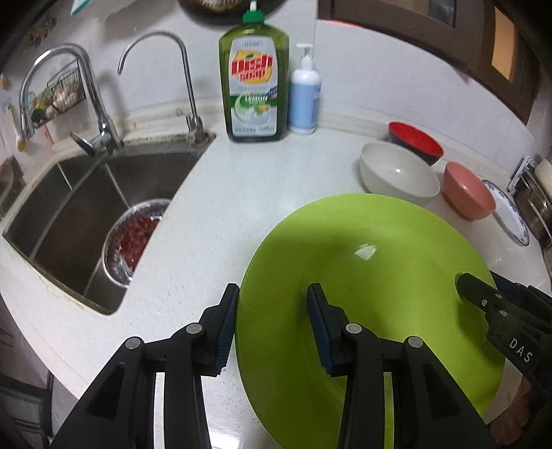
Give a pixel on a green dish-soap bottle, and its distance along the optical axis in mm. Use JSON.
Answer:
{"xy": [255, 79], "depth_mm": 255}

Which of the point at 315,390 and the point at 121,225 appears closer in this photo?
the point at 315,390

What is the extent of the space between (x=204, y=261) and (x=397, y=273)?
181mm

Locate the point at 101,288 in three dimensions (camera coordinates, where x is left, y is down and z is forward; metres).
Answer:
(0.395, 0.123, 0.355)

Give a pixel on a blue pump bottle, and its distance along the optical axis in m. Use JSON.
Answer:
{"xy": [305, 96], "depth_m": 0.310}

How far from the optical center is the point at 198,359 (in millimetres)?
67

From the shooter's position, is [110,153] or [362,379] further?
[110,153]

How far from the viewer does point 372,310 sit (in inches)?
5.30

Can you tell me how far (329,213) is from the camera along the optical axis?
15.9 cm

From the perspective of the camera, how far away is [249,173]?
29.7 centimetres

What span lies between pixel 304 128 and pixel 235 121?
13.3cm

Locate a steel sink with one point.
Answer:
(86,214)

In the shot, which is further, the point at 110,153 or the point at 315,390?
the point at 110,153

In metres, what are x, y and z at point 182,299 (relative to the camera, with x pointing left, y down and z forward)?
(0.086, 0.061, 0.180)

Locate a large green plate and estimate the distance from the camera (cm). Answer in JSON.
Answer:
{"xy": [379, 276], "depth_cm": 15.0}

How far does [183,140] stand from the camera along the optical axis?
1.302 feet

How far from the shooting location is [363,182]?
0.876ft

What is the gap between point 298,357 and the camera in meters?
0.100

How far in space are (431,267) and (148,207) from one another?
0.553m

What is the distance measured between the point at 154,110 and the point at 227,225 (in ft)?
1.384

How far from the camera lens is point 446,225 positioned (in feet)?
0.498
